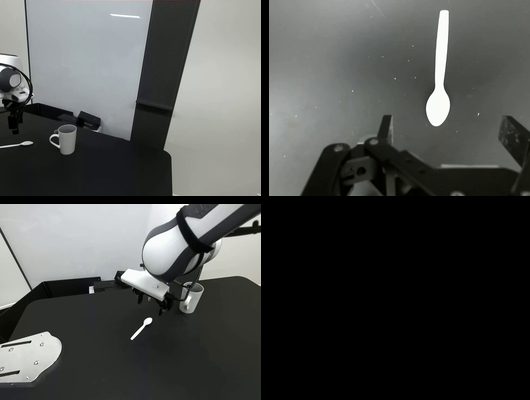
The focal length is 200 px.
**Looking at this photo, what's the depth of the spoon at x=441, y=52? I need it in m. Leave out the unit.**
0.246

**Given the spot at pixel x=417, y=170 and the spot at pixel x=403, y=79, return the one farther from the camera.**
spot at pixel x=403, y=79

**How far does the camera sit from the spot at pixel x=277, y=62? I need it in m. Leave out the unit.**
0.246

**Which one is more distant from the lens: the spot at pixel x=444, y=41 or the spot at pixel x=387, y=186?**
spot at pixel x=444, y=41

